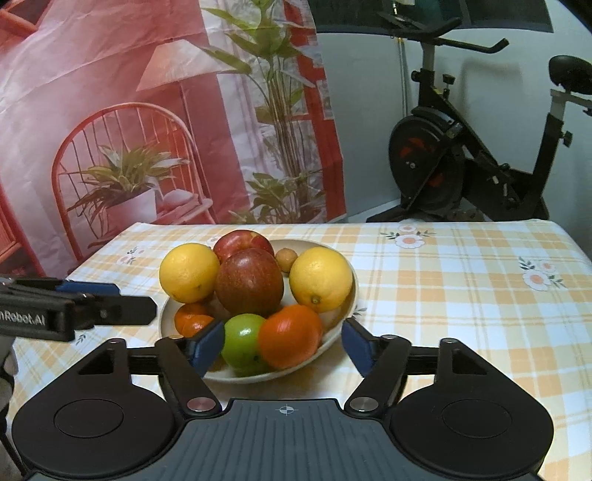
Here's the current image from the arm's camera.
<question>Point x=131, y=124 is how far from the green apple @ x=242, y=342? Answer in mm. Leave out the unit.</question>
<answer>650</answer>
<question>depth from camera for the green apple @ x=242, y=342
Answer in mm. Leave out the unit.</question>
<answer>193</answer>
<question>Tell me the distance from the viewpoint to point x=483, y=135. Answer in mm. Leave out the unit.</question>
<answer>952</answer>
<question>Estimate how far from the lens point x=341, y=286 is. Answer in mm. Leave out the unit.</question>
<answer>225</answer>
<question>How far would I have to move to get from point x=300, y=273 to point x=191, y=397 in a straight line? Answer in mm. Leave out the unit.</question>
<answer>180</answer>
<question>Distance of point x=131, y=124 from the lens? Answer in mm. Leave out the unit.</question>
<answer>563</answer>
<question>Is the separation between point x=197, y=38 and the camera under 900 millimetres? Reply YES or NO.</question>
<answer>YES</answer>
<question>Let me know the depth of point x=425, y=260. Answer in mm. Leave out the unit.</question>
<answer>286</answer>
